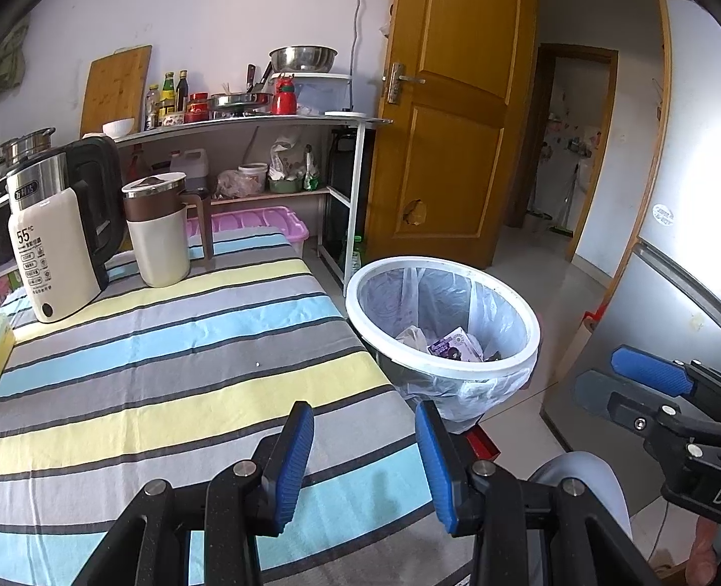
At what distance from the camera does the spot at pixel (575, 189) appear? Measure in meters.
The depth is 2.914 meters.
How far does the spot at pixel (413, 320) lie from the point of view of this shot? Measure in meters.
I'd say 0.492 meters.
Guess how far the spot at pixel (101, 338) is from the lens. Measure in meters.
It's about 0.254 meters away.
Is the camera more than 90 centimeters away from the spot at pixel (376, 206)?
Yes.
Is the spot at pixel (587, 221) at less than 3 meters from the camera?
Yes.
